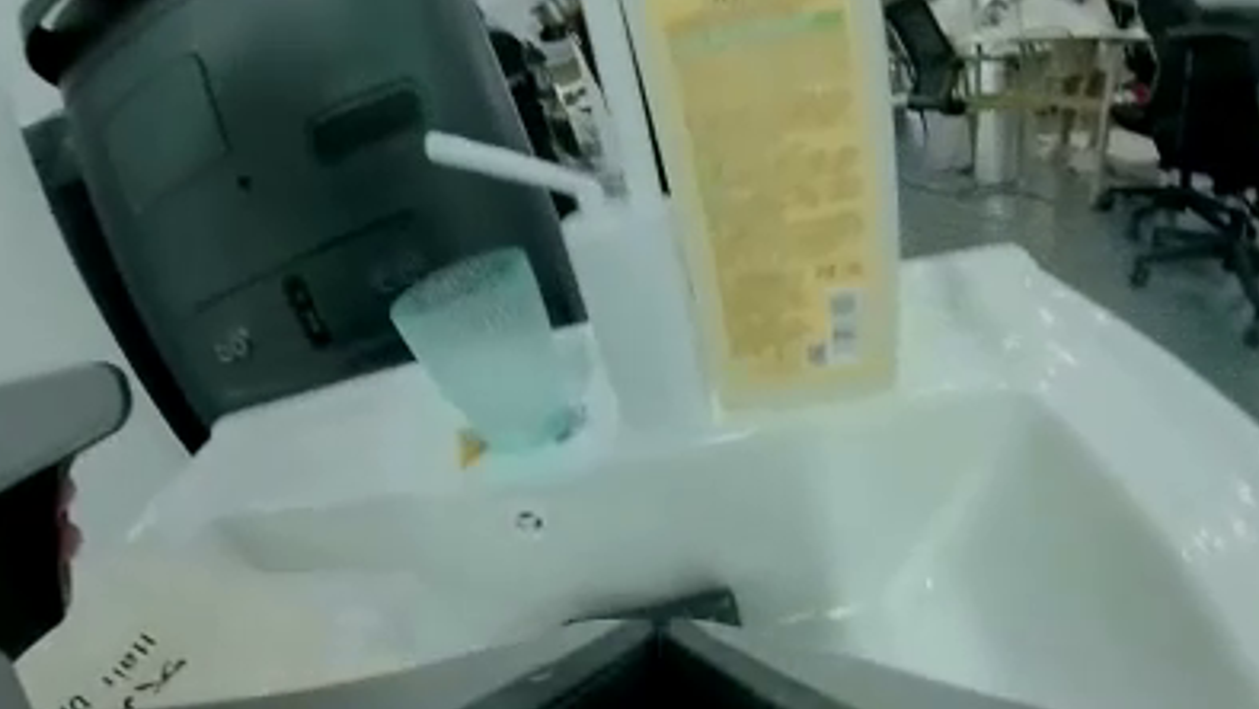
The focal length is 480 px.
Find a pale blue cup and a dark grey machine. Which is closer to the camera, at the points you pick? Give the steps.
Pale blue cup: at (474, 324), depth ≈ 22.8 cm
Dark grey machine: at (241, 237), depth ≈ 40.3 cm
Comparison: 22.8 < 40.3
Answer: pale blue cup
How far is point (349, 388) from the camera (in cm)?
35.2
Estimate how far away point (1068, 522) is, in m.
0.18
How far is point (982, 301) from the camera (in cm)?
26.2
